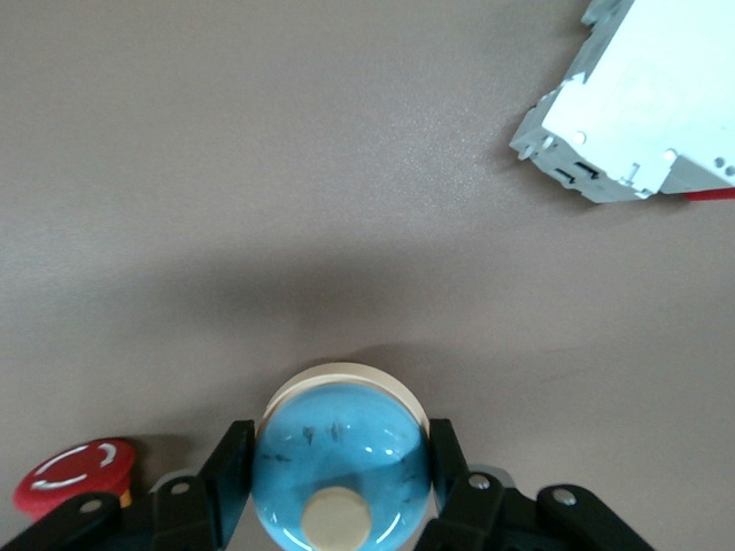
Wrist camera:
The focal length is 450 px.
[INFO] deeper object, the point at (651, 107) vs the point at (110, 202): the point at (110, 202)
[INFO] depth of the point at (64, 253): 17.6 cm
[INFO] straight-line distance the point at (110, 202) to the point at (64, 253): 2.8 cm
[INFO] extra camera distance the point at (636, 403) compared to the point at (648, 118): 4.6 cm
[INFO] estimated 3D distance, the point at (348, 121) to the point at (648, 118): 10.0 cm
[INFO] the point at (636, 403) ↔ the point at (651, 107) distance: 11.7 cm
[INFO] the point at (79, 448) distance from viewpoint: 17.9 cm
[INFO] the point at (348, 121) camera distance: 16.9 cm
